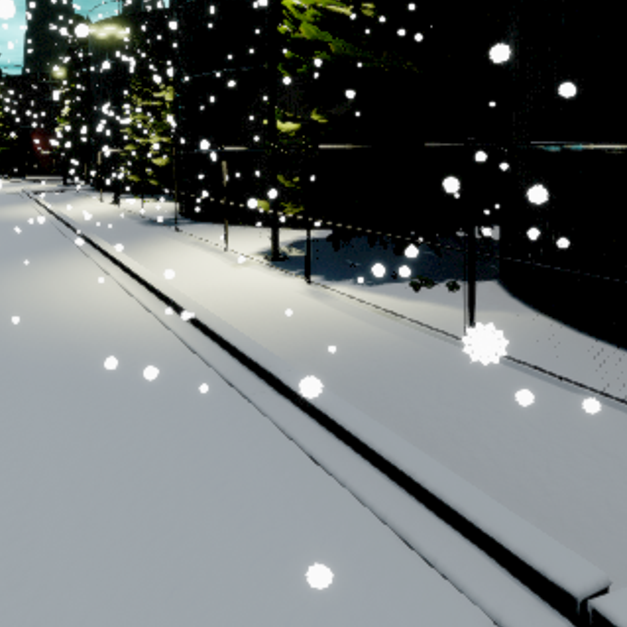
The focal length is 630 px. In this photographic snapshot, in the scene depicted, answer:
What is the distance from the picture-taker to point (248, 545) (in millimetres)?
5542

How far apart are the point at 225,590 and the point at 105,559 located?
3.45ft

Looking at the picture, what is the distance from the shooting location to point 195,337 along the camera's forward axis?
35.0 ft

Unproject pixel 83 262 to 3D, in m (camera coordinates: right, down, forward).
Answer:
(-6.73, -1.54, 17.89)

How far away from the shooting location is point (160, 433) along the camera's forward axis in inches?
294

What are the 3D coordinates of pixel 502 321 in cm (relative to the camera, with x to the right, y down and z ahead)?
(322, 4, 1137)

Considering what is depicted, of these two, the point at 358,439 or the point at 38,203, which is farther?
the point at 38,203

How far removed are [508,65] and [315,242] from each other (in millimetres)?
8823

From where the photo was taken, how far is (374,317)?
1167 cm

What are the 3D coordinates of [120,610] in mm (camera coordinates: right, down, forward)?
(-1383, 2044, 4792)

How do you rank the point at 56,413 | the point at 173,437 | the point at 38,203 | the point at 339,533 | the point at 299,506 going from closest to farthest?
the point at 339,533 → the point at 299,506 → the point at 173,437 → the point at 56,413 → the point at 38,203

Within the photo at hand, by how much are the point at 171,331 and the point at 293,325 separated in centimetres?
217

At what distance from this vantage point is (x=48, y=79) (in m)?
67.4

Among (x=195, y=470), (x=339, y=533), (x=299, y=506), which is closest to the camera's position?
(x=339, y=533)

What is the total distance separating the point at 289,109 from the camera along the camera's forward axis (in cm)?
2205

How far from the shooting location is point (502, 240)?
1422 cm

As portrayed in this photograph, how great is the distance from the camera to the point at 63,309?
12784 millimetres

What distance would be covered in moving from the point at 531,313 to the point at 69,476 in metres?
8.45

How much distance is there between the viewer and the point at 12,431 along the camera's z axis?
7472 millimetres

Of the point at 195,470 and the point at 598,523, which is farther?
the point at 195,470

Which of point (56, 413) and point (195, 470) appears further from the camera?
point (56, 413)

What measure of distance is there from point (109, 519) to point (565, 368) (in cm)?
629

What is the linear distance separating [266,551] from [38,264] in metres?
14.8
